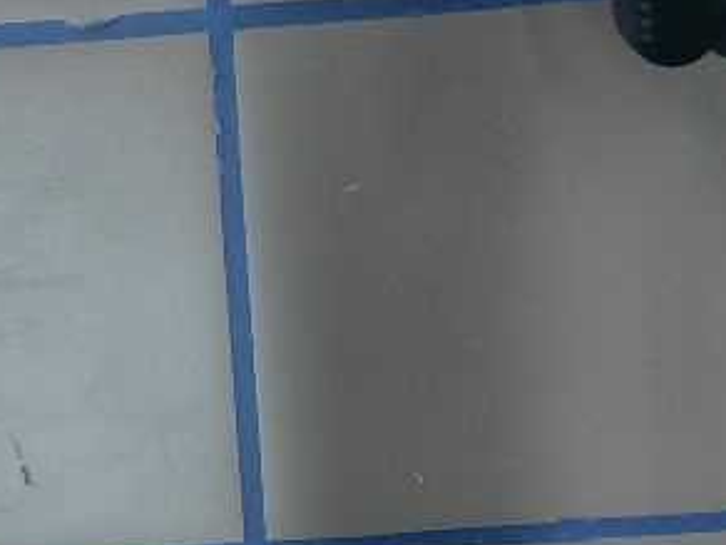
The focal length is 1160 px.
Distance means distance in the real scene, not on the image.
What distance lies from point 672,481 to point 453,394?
0.354ft

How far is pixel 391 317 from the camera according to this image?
0.510 metres

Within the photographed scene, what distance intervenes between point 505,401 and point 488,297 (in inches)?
1.90

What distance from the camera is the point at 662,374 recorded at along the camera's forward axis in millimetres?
528

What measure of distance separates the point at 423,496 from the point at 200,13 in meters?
0.233

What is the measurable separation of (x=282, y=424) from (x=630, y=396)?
0.505ft

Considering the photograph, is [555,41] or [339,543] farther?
[339,543]

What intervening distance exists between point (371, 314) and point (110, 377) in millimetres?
118

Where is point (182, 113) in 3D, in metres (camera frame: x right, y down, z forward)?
(-0.075, -0.066, 0.484)

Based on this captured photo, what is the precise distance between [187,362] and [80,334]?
0.158 feet

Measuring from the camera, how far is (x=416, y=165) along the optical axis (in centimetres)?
49.8

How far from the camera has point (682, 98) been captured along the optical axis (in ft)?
1.656

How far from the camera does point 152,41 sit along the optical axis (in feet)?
1.565

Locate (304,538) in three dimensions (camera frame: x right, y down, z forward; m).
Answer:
(-0.026, 0.121, 0.525)

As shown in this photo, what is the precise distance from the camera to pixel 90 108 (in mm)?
479

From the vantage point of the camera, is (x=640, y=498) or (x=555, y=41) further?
(x=640, y=498)

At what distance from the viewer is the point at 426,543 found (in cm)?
53.2

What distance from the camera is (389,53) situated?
0.488 m

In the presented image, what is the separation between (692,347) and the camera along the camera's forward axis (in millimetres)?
527

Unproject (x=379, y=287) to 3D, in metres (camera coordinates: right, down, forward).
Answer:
(0.007, 0.007, 0.507)
